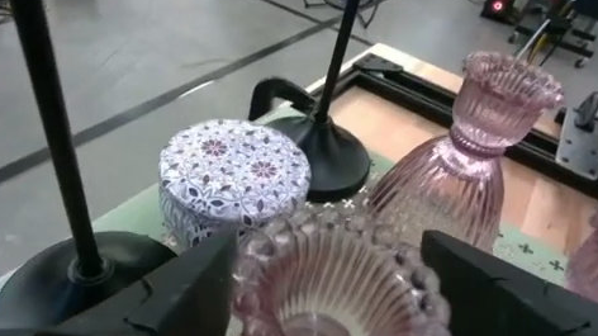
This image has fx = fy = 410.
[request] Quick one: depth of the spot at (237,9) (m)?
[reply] 2.600 metres.
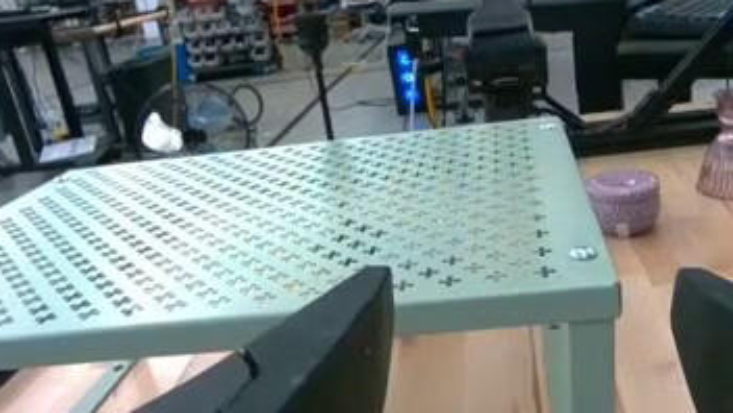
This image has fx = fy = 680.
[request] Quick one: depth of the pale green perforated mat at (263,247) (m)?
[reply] 0.236 metres.
